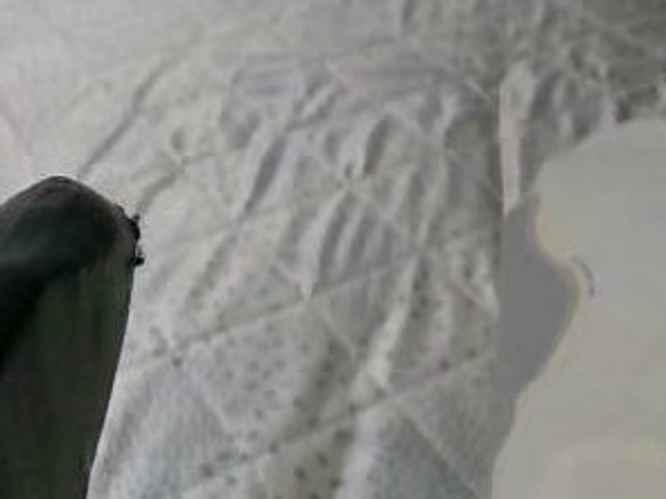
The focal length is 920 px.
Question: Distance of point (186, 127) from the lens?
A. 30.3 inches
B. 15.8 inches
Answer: A. 30.3 inches

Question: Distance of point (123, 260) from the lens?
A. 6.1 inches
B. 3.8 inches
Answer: B. 3.8 inches

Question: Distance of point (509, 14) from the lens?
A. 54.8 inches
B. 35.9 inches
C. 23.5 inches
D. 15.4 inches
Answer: B. 35.9 inches

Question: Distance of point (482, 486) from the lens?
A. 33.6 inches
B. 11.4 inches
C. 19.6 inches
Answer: C. 19.6 inches

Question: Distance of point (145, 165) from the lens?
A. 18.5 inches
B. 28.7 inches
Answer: B. 28.7 inches

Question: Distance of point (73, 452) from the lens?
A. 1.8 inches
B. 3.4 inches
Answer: B. 3.4 inches

